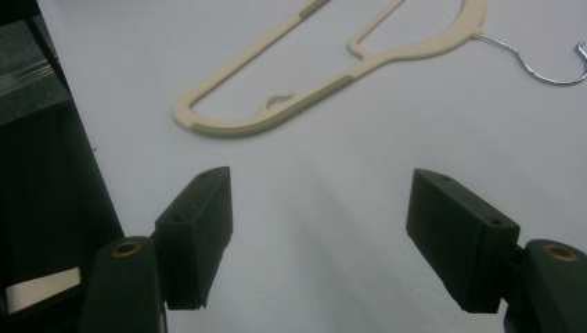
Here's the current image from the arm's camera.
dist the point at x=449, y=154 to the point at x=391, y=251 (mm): 77
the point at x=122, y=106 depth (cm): 22.6
